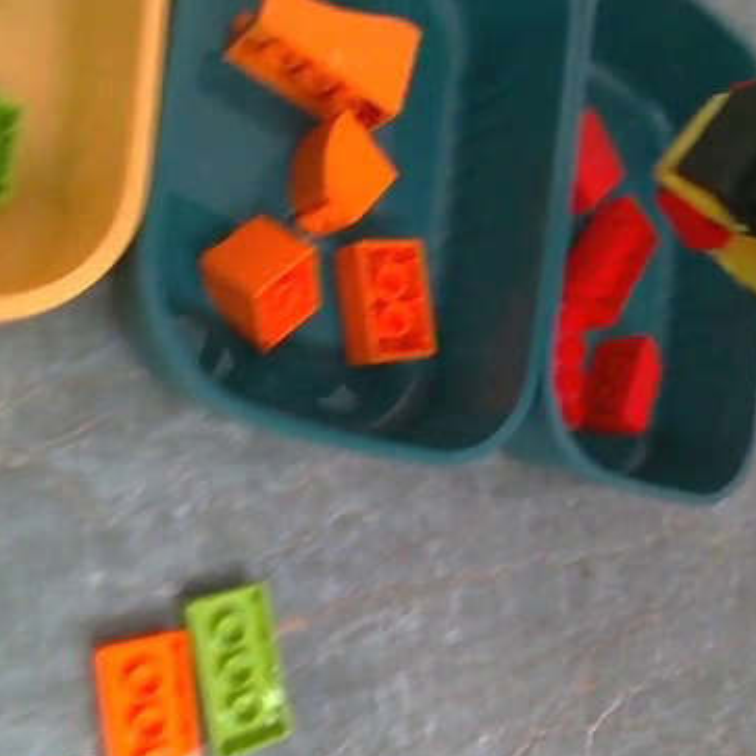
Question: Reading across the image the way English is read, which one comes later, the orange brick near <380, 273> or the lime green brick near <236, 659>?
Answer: the orange brick

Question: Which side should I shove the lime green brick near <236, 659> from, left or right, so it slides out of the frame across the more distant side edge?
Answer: left

